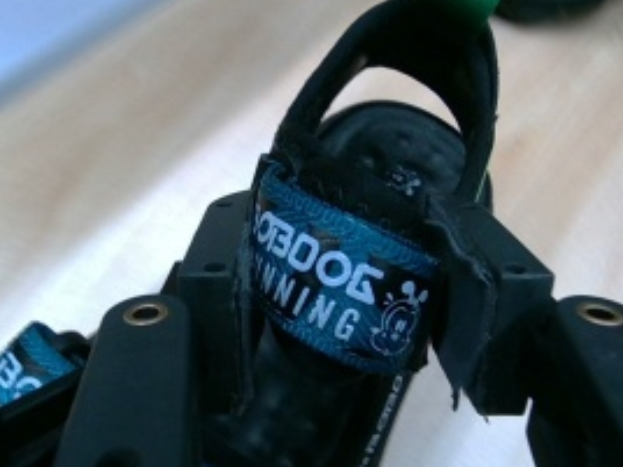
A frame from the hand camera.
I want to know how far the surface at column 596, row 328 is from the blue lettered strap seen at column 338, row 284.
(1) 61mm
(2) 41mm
(2)
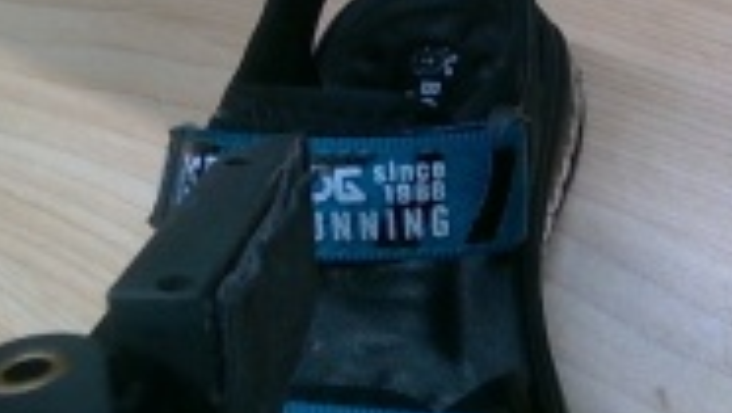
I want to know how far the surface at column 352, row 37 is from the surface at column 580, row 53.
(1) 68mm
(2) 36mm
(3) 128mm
(1)
